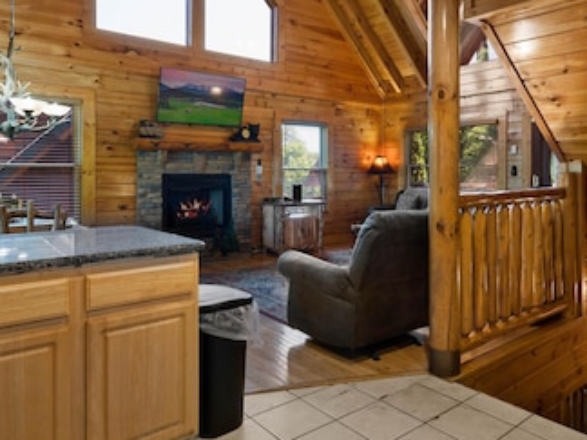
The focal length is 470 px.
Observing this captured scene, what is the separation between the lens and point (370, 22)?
7351 mm

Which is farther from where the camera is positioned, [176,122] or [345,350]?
[176,122]

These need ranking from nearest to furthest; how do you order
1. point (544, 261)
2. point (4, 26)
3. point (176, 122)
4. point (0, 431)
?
point (0, 431)
point (544, 261)
point (4, 26)
point (176, 122)

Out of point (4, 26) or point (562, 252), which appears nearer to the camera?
point (562, 252)

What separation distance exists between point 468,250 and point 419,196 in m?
3.30

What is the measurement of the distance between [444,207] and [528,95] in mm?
1389

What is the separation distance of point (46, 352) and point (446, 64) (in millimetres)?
2343

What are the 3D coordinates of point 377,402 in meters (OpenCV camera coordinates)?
(0.46, 0.94, 2.52)

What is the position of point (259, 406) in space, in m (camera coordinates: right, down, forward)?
(-0.15, 0.94, 2.54)

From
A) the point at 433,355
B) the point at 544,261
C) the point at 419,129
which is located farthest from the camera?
the point at 419,129

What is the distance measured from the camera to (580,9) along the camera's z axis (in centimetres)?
250

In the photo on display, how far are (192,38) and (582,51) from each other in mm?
5097

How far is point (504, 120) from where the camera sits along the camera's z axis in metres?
6.26

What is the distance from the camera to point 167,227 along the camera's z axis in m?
6.51

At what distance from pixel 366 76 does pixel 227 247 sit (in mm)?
3828

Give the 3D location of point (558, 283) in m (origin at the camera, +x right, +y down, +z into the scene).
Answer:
(2.01, 0.47, 3.41)

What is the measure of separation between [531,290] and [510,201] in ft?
2.26

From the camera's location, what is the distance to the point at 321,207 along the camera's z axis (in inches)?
287

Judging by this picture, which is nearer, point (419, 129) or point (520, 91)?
point (520, 91)

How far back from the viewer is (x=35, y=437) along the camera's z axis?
1.80 meters

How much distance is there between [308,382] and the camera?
2.78 metres

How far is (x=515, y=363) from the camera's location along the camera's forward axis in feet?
9.97

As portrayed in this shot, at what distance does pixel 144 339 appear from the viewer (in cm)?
198
